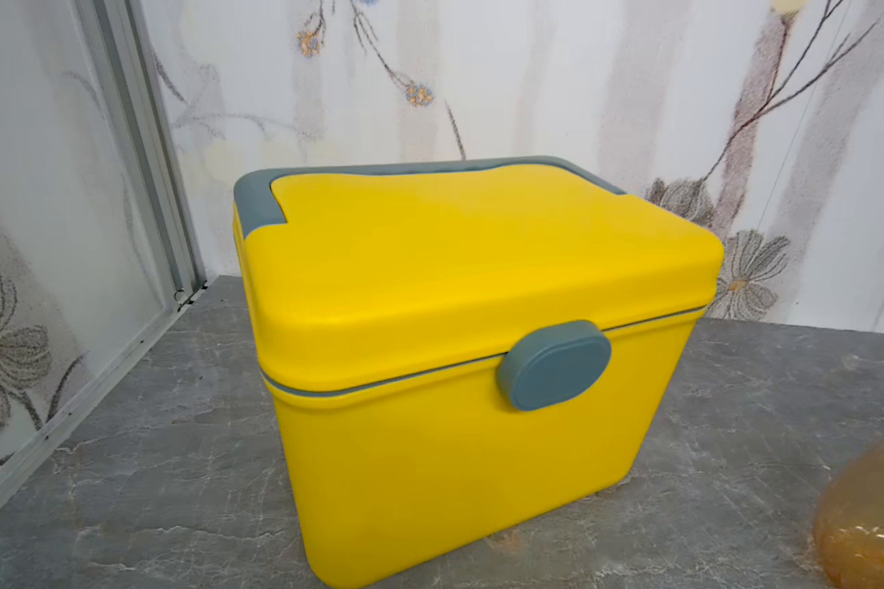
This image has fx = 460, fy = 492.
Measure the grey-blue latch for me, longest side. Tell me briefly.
Estimated 4.6 cm.
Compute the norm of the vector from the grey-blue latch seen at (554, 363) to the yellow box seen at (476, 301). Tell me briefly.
4.0 cm
